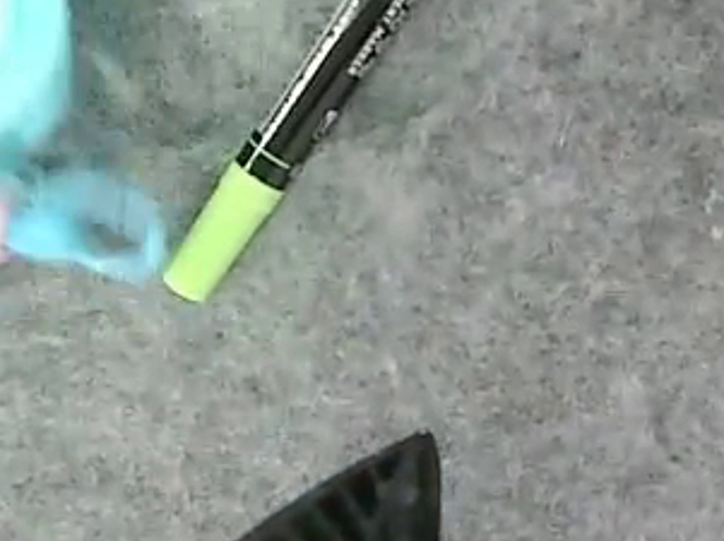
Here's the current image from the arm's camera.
Checking: how far is the spot at (369, 385) from my camera right now?
A) 41.8 cm B) 20.4 cm C) 9.9 cm
Answer: B) 20.4 cm
More than 10 cm between the camera and the spot at (626, 453)?
A) Yes B) No
Answer: A) Yes
Calculate the distance from the spot at (333, 18) to the spot at (369, 385).
A) 6.7 cm B) 3.2 cm C) 1.5 cm D) 0.7 cm
Answer: A) 6.7 cm
the depth at the spot at (333, 18)?
A) 79.8 cm B) 165.0 cm C) 38.6 cm D) 18.6 cm
Answer: D) 18.6 cm
40 cm: is the spot at (388, 299) farther than that from the camera?
A) Yes B) No
Answer: B) No
How far away does the spot at (547, 306) sit from the point where this was shot?
A) 19.7 cm B) 32.7 cm
Answer: A) 19.7 cm
the camera and the spot at (323, 289) more than 10 cm apart?
A) No B) Yes
Answer: B) Yes
